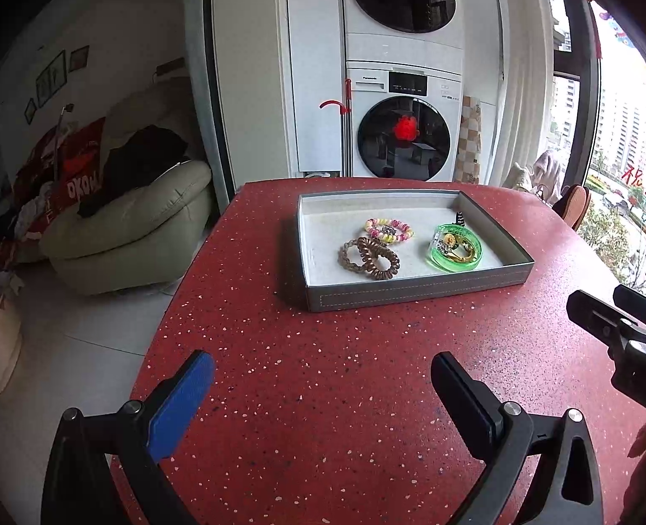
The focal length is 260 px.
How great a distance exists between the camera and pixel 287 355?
0.22 meters

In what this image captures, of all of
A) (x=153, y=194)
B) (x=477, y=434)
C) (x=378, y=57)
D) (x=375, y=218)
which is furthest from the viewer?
(x=378, y=57)

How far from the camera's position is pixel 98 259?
824 mm

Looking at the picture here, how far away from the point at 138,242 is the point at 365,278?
3.097 ft

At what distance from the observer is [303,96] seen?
1.10 m

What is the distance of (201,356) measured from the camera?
0.320 ft

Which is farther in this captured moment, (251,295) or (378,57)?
(378,57)

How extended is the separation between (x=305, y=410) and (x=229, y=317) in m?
0.13

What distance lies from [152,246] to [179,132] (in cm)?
70.0

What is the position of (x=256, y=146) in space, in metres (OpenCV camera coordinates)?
(-0.275, -0.485, 0.980)

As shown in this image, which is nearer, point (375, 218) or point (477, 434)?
point (477, 434)

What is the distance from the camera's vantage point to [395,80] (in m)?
1.00

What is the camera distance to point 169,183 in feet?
2.66

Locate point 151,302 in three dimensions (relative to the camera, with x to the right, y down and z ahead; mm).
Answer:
(-814, 180, 1027)

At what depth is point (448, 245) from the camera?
321 millimetres

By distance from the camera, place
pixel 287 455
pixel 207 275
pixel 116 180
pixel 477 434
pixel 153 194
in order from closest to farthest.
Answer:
1. pixel 477 434
2. pixel 287 455
3. pixel 207 275
4. pixel 153 194
5. pixel 116 180

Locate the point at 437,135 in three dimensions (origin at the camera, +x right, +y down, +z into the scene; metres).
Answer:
(0.600, -0.672, 1.155)

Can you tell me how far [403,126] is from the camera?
1143 millimetres

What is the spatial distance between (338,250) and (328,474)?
25.9 centimetres

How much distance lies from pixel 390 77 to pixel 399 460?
4.477ft

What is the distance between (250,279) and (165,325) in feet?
0.39

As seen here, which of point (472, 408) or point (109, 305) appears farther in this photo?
point (109, 305)

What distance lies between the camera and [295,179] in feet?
1.83
